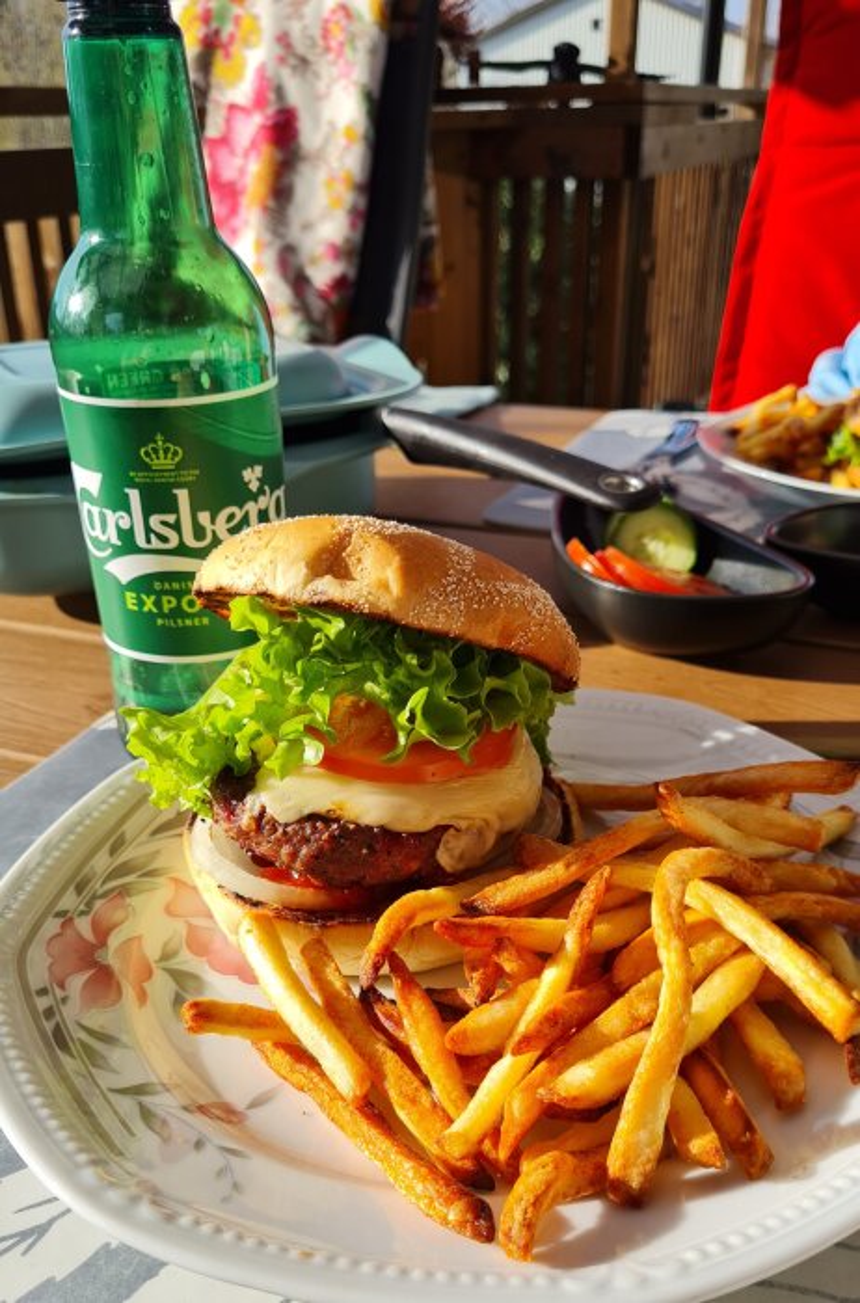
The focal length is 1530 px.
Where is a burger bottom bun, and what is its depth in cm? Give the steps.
Pixel: (358, 933)
Endpoints: (220, 929), (555, 836)
Span in pixels = √((555 − 220)² + (929 − 836)²) = 348 px
Actual span ≈ 10.2 cm
Distance from the camera = focal length × actual span ÷ span in pixels = 1530 × 10.2 ÷ 348 = 44.8 cm
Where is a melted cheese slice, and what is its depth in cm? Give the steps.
Pixel: (419, 805)
Endpoints: (248, 801), (535, 805)
Span in pixels = √((535 − 248)² + (805 − 801)²) = 287 px
Actual span ≈ 8.7 cm
Distance from the camera = focal length × actual span ÷ span in pixels = 1530 × 8.7 ÷ 287 = 46.4 cm
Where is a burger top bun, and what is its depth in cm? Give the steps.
Pixel: (391, 583)
Endpoints: (220, 546), (570, 628)
Span in pixels = √((570 − 220)² + (628 − 546)²) = 359 px
Actual span ≈ 10.6 cm
Distance from the camera = focal length × actual span ÷ span in pixels = 1530 × 10.6 ÷ 359 = 45.2 cm
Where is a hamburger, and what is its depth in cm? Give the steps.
Pixel: (362, 725)
Endpoints: (228, 933), (473, 550)
Span in pixels = √((473 − 228)² + (933 − 550)²) = 455 px
Actual span ≈ 13.7 cm
Distance from the camera = focal length × actual span ÷ span in pixels = 1530 × 13.7 ÷ 455 = 46.1 cm
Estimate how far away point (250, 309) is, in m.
0.516
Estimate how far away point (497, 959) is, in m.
0.411
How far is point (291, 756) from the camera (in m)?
0.456
